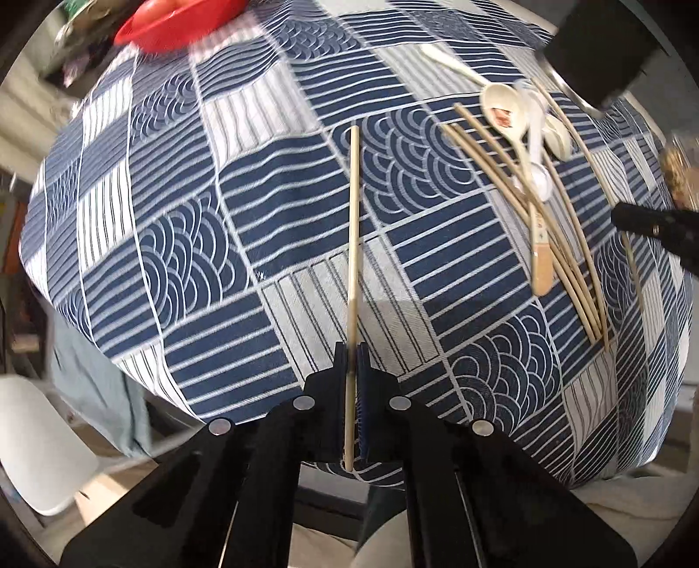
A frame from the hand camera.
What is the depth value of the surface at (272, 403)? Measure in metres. 0.13 m
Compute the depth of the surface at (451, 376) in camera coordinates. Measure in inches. 5 in
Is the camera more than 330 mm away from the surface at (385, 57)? nope
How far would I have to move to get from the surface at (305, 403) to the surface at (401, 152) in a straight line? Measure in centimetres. 14 cm
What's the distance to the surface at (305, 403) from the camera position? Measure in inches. 3 in
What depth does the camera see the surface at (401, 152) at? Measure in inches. 6 in
